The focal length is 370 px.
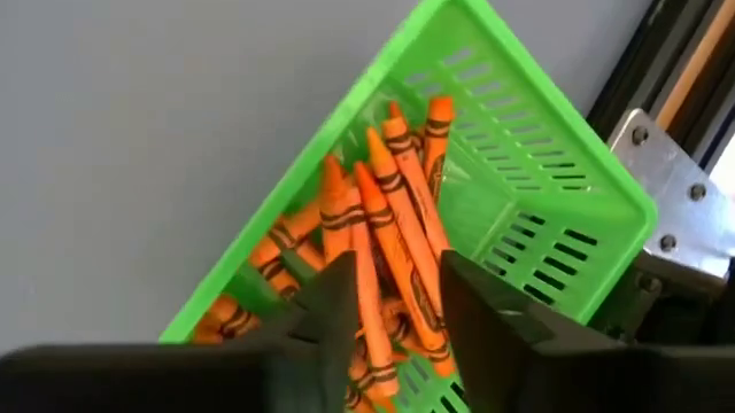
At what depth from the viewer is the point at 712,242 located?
0.20m

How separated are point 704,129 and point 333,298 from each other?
220mm

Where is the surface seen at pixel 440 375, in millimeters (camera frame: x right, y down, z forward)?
(30, 69, 148)

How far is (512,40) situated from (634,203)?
0.07m

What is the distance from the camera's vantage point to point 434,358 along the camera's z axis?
0.14 meters

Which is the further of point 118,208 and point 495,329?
point 118,208

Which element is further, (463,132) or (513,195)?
(513,195)

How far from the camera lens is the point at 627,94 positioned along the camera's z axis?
0.565 ft

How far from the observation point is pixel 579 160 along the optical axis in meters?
0.13

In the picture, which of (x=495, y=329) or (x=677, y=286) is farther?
(x=677, y=286)

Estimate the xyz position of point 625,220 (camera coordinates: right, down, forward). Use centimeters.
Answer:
(9.5, 0.6, 13.5)

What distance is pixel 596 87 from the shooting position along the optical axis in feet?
0.59

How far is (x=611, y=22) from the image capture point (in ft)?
0.58

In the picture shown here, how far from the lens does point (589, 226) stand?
147 mm

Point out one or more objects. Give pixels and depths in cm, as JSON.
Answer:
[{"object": "green tray", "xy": [540, 196], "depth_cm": 16.0}, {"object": "orange crayons", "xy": [391, 218], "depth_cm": 13.2}]

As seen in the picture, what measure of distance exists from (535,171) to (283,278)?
10.8 cm

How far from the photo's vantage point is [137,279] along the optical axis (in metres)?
0.14

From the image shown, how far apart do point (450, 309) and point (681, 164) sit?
16.6 cm
